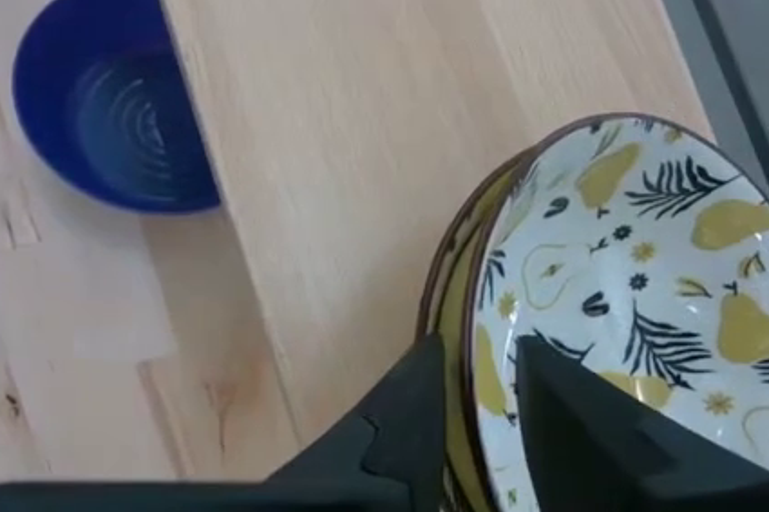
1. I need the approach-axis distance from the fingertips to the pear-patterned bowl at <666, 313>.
Roughly 0.051 meters.
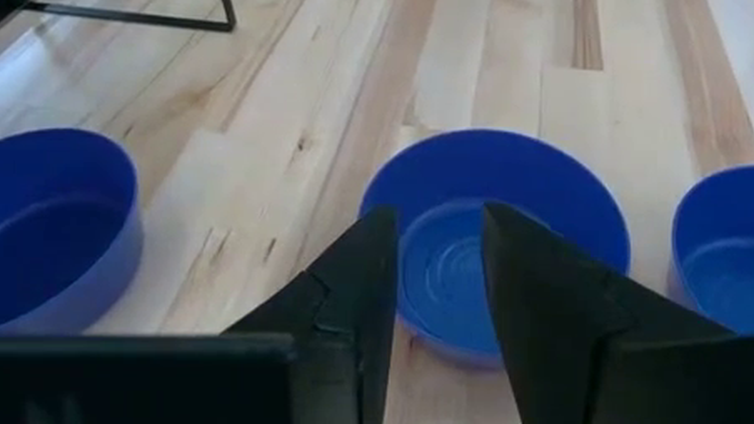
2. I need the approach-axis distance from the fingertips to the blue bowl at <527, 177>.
Roughly 0.167 meters.
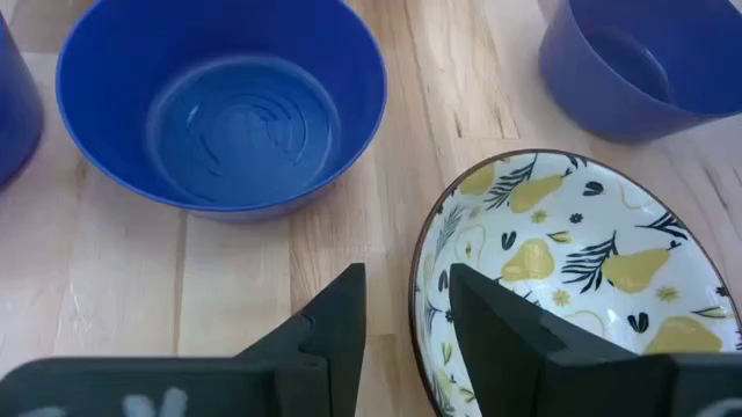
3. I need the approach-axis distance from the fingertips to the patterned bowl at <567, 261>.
Roughly 0.062 meters.
